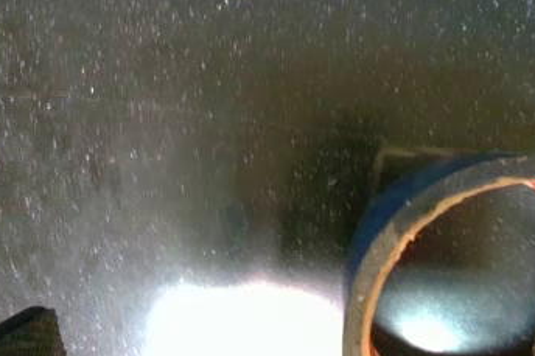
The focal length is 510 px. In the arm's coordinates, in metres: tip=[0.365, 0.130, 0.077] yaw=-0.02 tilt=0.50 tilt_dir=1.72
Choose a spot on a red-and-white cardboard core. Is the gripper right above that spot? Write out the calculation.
Red-and-white cardboard core: pixel (384, 237)
Going straight down, the gripper lands at: (322, 252)
Error right in the picture ≈ 0.017 m
Error up in the picture ≈ 0.013 m
Picture right, in the arm's axes = (cos(yaw), sin(yaw)) = (cos(-0.02), sin(-0.02)) = (1.000, -0.020)
Picture up, in the arm's axes = (-sin(yaw), cos(yaw)) = (0.020, 1.000)
Move = error right × picture right + error up × picture up = 0.017 × (1.000, -0.020) + 0.013 × (0.020, 1.000) = (0.017, 0.013) m
Goal = tip + move = (0.365, 0.130) + (0.017, 0.013) = (0.382, 0.143) m
Length of the move = √(0.017² + 0.013²) = 0.021 m
Lined up (within 0.02 m)? 0.021 ≥ 0.02, so no
